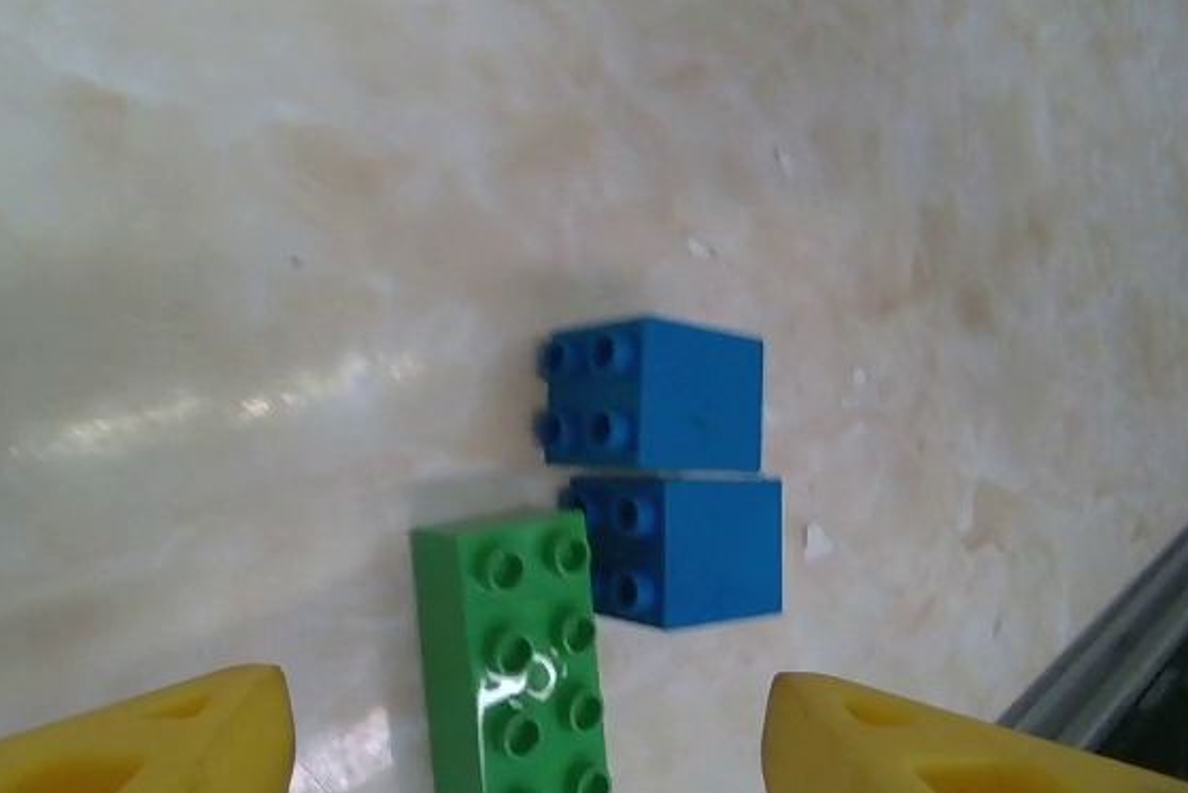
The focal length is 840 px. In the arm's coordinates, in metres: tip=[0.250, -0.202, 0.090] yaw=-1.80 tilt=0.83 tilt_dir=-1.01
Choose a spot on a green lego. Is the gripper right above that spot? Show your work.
Green lego: at (515, 677)
Where the gripper would land: (273, 623)
Offset right in the image ~ 0.038 m
Offset up in the image ~ -0.011 m
Image right, in the arm's axes = (cos(yaw), sin(yaw)) = (cos(-1.80), sin(-1.80)) = (-0.227, -0.974)
Image up, in the arm's axes = (-sin(yaw), cos(yaw)) = (0.974, -0.227)
Move = offset right * image right + offset up * image up = 0.038 * (-0.227, -0.974) + (-0.011) * (0.974, -0.227) = (-0.019, -0.035) m
Target = tip + move = (0.250, -0.202) + (-0.019, -0.035) = (0.231, -0.237) m
Length of the move = sqrt((-0.019)**2 + (-0.035)**2) = 0.040 m
Lined up (within 0.02 m)? 0.040 >= 0.02, so no
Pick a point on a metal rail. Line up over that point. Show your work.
Metal rail: at (1131, 645)
Where the gripper would land: (273, 623)
Offset right in the image ~ 0.412 m
Offset up in the image ~ -0.048 m
Image right, in the arm's axes = (cos(yaw), sin(yaw)) = (cos(-1.80), sin(-1.80)) = (-0.227, -0.974)
Image up, in the arm's axes = (-sin(yaw), cos(yaw)) = (0.974, -0.227)
Move = offset right * image right + offset up * image up = 0.412 * (-0.227, -0.974) + (-0.048) * (0.974, -0.227) = (-0.140, -0.390) m
Target = tip + move = (0.250, -0.202) + (-0.140, -0.390) = (0.110, -0.592) m
Length of the move = sqrt((-0.140)**2 + (-0.390)**2) = 0.414 m
Lined up before the move (within 0.02 m)? 0.414 >= 0.02, so no
